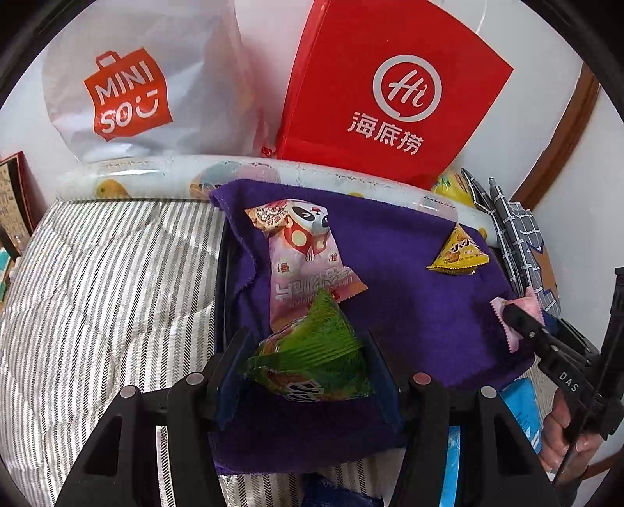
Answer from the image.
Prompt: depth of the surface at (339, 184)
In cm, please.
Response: 22.2 cm

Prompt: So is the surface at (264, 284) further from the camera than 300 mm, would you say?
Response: nope

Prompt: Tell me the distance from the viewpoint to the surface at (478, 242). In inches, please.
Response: 10.8 in

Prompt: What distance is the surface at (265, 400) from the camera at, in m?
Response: 0.126 m

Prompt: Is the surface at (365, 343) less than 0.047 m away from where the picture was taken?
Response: nope

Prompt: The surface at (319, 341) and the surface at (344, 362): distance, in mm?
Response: 13 mm

